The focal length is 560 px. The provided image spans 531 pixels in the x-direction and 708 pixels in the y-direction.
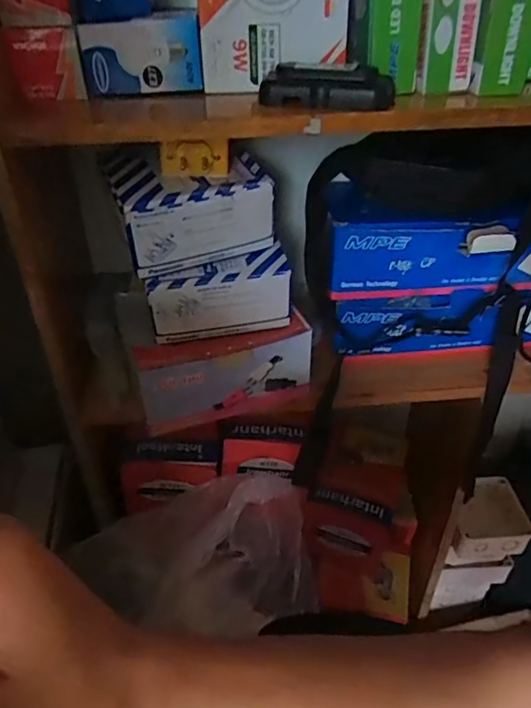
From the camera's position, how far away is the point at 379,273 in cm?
59.3

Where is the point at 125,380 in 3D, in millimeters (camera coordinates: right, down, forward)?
(-150, 28, 599)

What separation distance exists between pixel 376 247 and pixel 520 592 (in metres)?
0.737

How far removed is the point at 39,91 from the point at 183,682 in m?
0.472

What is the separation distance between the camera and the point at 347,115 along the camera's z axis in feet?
1.442

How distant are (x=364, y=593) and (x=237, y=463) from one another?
0.952 feet

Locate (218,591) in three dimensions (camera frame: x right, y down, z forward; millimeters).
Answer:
(-54, 275, 646)

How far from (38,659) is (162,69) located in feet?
1.514

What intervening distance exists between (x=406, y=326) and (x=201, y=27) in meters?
0.362

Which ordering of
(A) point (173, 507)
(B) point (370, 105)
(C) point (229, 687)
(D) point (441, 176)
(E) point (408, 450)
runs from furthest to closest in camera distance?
1. (E) point (408, 450)
2. (A) point (173, 507)
3. (D) point (441, 176)
4. (B) point (370, 105)
5. (C) point (229, 687)

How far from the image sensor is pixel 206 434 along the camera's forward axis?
0.703m

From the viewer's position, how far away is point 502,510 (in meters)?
0.881

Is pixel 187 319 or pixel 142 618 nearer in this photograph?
pixel 187 319

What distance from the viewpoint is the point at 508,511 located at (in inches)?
34.64

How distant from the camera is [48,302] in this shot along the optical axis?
1.710 feet

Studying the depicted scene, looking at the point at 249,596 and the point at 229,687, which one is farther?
the point at 249,596

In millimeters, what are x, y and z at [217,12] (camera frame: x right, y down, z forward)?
(-40, -284, 463)

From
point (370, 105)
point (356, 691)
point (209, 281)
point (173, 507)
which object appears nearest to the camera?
point (356, 691)

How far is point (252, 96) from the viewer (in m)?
0.498

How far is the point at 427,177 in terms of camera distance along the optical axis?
0.593m

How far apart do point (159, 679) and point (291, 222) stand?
558 millimetres

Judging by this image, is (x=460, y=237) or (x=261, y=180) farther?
(x=460, y=237)

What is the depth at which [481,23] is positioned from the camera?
43.9 cm
